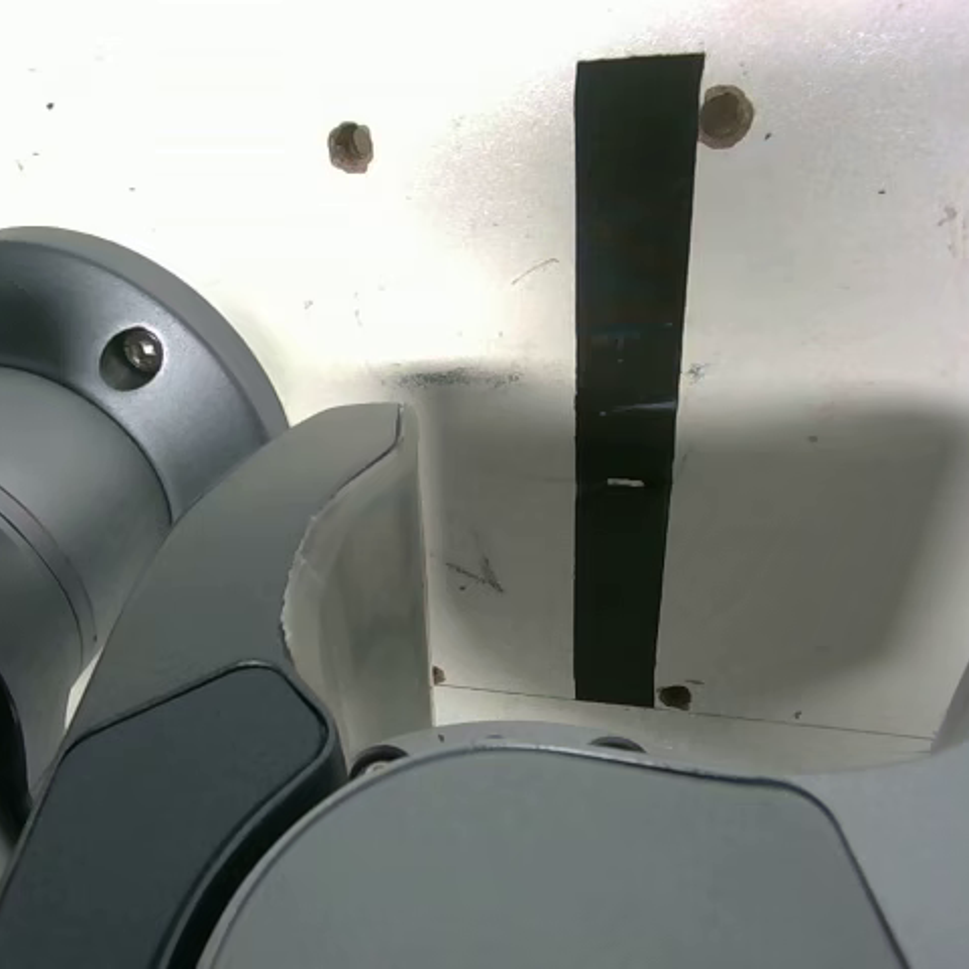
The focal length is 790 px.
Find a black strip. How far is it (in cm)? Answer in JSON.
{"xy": [636, 105], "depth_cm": 13.0}
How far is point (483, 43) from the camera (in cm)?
13.0
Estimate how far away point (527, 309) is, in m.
0.154
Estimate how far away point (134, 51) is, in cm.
14.4
